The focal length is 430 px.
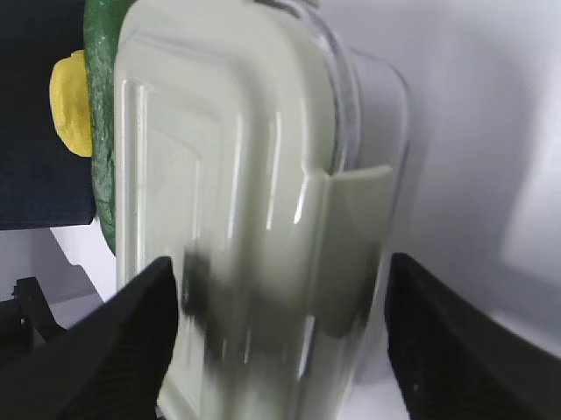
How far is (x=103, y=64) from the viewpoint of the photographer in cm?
20.8

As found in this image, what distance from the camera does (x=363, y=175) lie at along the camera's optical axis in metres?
0.090

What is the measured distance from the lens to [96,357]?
7.2cm

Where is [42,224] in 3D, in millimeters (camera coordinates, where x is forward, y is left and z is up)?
(360, 199, -25)

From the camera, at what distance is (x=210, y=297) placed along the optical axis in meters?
0.107

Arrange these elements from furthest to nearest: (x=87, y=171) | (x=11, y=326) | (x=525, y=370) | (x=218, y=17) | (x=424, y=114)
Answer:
(x=11, y=326), (x=87, y=171), (x=424, y=114), (x=218, y=17), (x=525, y=370)

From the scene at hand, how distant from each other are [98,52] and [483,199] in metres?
0.184

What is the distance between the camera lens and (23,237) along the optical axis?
87.8 centimetres

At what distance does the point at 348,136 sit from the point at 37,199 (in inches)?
12.78

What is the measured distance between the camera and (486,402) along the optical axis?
6.5cm

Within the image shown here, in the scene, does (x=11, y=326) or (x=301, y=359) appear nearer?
(x=301, y=359)

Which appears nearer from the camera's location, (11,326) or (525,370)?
(525,370)

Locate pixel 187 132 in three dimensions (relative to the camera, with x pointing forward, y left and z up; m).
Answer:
(0.106, 0.024, 0.015)

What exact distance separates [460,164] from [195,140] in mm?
69

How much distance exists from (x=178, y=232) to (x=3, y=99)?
0.237 metres

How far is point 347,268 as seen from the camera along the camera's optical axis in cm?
9.7

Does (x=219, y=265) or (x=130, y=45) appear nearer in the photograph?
(x=219, y=265)

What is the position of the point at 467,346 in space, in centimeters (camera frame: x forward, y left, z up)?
(7.5, -3.2, -2.6)

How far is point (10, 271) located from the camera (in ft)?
2.882

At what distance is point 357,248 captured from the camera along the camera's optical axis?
0.096 m

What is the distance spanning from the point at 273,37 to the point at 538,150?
65mm

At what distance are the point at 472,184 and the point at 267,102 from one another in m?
0.061

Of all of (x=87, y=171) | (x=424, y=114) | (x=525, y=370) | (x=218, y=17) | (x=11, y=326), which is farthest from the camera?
(x=11, y=326)
